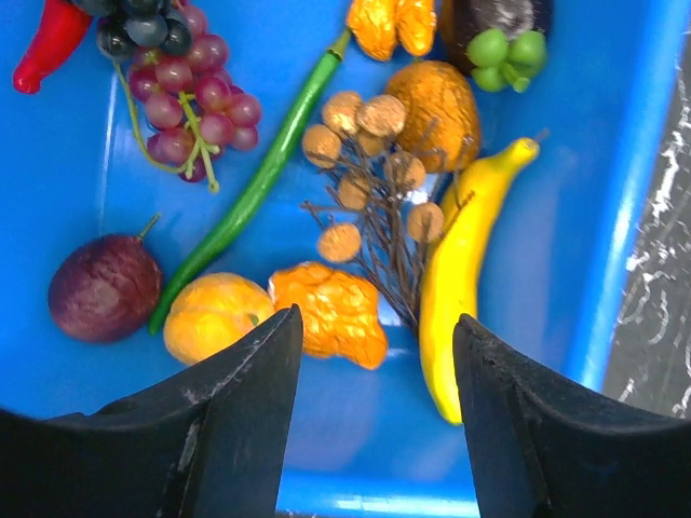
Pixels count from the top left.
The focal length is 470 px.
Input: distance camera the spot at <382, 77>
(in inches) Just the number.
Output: 11.6
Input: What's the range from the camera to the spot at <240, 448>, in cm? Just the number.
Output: 9.0
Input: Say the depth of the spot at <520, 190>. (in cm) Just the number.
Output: 26.2
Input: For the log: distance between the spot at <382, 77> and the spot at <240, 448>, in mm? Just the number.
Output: 258
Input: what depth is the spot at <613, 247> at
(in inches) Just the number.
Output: 7.5
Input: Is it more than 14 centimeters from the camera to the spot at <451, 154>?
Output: yes
